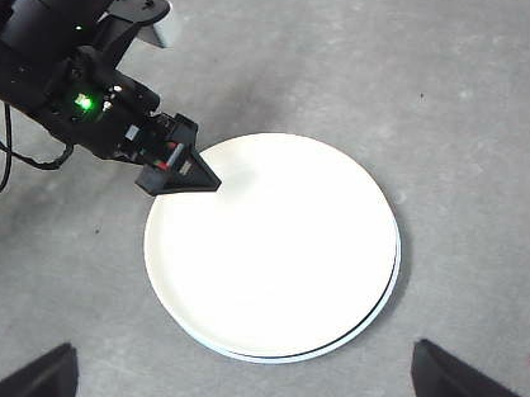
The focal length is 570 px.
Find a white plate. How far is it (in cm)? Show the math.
Pixel: (269, 265)
Edges: (189, 334), (358, 165)
Size in the image = sqrt((358 - 189)**2 + (334 - 165)**2) = 239 px
Actual size ~ 20.3 cm
Depth = focal length * actual size / size in the image = 570 * 20.3 / 239 = 48.4 cm
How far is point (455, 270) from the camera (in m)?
0.457
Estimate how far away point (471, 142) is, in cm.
52.3
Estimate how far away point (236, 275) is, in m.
0.477
